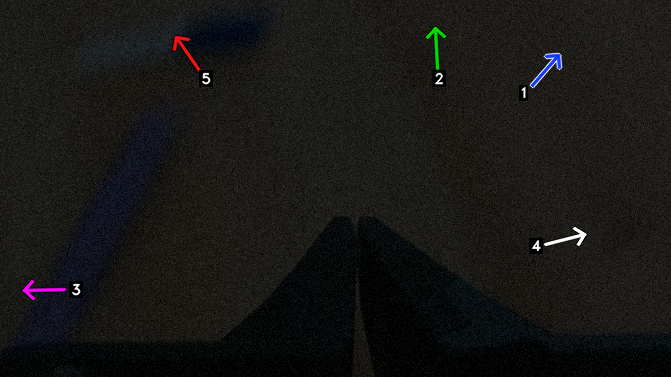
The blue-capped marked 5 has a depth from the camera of twenty-one centimetres.
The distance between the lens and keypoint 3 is nineteen centimetres.
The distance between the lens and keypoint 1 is twenty centimetres.
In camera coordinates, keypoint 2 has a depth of twenty centimetres.
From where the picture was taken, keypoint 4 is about eighteen centimetres away.
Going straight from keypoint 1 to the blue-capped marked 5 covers sixteen centimetres.
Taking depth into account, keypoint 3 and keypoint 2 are twenty centimetres apart.
